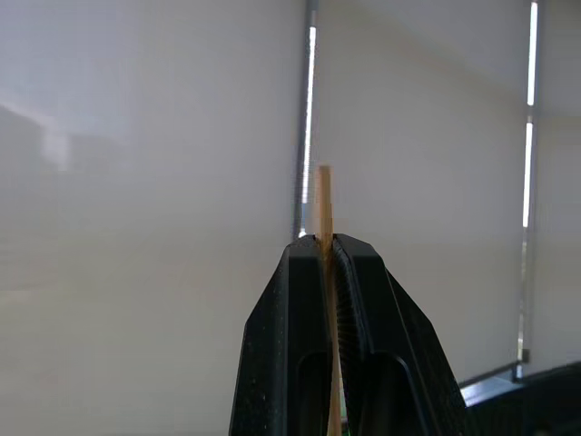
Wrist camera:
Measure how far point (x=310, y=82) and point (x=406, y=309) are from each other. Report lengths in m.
Around 0.745 meters.
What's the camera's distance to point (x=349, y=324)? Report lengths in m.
The depth is 0.071 meters.
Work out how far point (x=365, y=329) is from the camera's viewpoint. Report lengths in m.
It's about 0.064 meters away.
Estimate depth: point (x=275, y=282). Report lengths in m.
0.075 meters, roughly.
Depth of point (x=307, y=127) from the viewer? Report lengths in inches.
Somewhere near 29.4 inches.
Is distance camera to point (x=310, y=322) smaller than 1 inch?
No.
